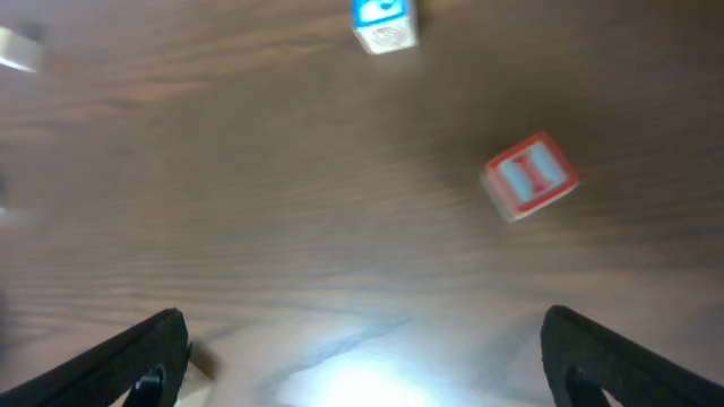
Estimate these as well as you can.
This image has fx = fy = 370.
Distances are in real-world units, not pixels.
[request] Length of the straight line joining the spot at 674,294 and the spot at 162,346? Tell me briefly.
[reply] Straight line: 213 millimeters.
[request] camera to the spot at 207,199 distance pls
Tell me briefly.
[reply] Approximately 265 millimeters.
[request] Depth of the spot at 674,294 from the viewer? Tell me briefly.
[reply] Estimated at 171 millimeters.
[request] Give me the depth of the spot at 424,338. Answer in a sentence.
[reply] It's about 205 millimeters away.
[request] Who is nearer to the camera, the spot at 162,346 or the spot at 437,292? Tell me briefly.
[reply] The spot at 162,346.
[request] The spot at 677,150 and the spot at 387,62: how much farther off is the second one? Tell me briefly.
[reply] 55 millimeters behind.
